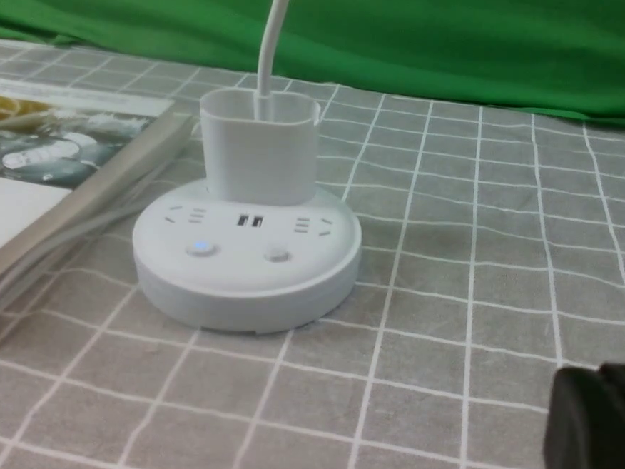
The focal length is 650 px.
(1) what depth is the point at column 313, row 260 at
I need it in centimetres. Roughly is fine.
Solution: 36 cm
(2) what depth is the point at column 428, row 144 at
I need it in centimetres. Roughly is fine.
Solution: 56 cm
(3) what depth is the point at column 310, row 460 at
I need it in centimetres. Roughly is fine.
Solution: 29 cm
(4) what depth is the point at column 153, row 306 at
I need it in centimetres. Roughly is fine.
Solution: 37 cm
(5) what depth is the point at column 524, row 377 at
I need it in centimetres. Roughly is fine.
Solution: 33 cm
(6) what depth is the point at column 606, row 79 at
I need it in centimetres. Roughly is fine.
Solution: 61 cm
